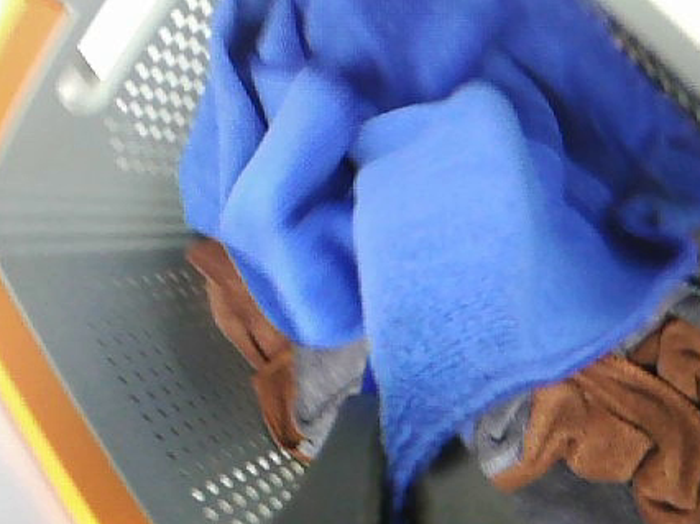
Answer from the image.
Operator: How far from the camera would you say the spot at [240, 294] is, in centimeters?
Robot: 46.1 centimeters
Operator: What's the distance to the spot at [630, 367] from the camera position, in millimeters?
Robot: 373 millimeters
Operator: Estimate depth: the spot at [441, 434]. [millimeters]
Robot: 100 millimeters
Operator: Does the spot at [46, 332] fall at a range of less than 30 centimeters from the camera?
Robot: no
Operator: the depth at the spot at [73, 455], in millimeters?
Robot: 341 millimeters
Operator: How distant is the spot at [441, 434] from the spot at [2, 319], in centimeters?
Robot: 31.6 centimeters
